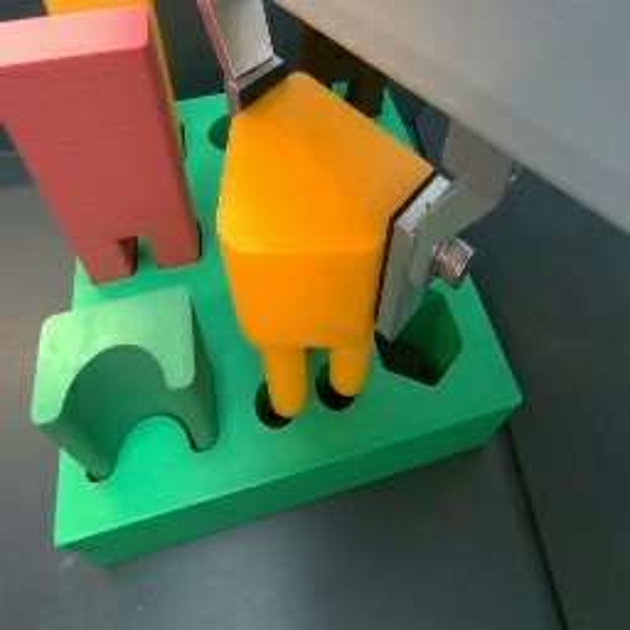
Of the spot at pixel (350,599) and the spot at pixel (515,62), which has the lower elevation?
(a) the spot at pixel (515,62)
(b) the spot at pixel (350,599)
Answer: b
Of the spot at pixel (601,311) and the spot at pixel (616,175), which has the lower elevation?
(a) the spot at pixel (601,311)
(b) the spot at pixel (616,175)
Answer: a
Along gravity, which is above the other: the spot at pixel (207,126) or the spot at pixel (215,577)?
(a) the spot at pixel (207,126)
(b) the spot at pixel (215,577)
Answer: a
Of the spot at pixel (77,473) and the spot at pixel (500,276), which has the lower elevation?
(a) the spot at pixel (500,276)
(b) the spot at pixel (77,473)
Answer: a
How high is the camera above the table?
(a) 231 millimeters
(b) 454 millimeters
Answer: a
